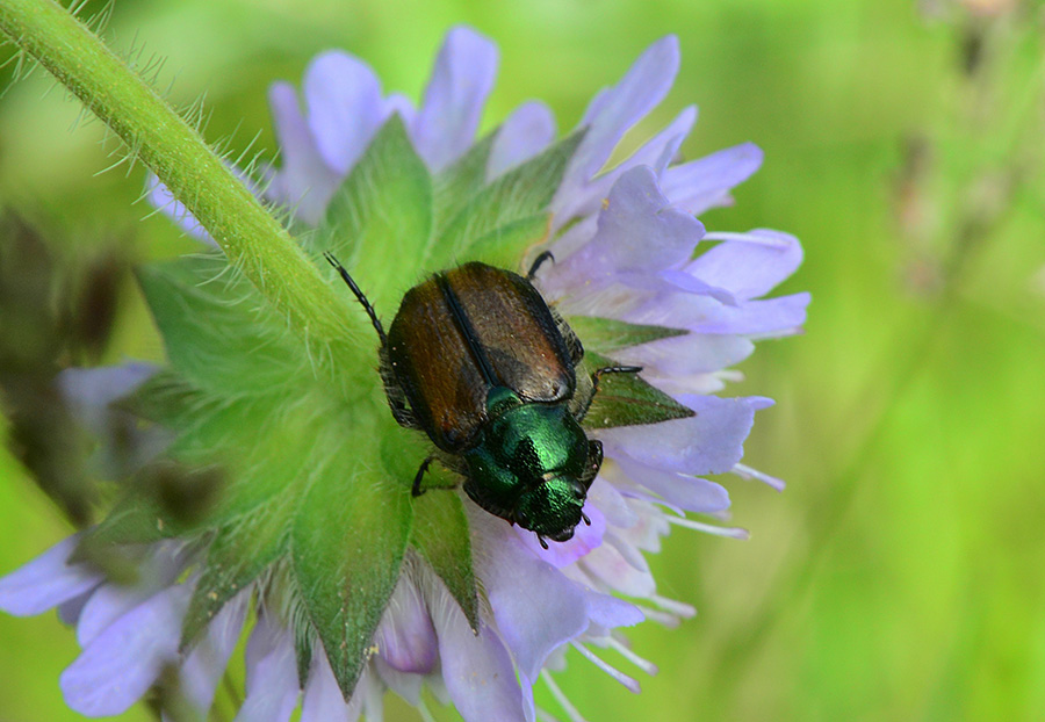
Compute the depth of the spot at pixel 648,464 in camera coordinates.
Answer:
Looks like 5.2 cm.
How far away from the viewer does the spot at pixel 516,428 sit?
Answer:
It's about 5.1 cm away.
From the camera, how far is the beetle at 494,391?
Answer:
Roughly 5.2 cm from the viewpoint.
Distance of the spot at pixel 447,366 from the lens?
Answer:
Roughly 5.1 cm from the viewpoint.
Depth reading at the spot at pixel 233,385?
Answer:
Its depth is about 5.5 cm.
